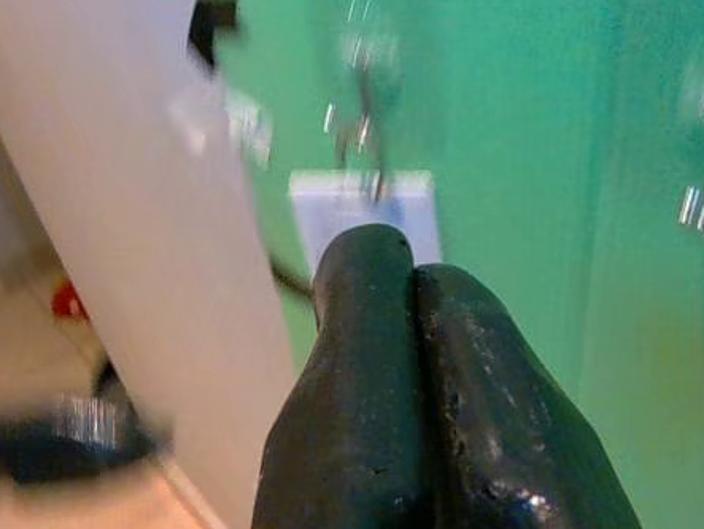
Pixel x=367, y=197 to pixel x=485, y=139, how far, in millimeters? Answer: roughly 48 mm
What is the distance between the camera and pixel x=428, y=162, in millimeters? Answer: roughly 194 mm
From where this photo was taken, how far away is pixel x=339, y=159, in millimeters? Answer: roughly 227 mm
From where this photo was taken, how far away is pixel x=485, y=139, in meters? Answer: roughly 0.174 m
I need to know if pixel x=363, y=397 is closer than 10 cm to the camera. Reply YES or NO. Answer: YES
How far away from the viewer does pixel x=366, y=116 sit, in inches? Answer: roughly 8.0 in
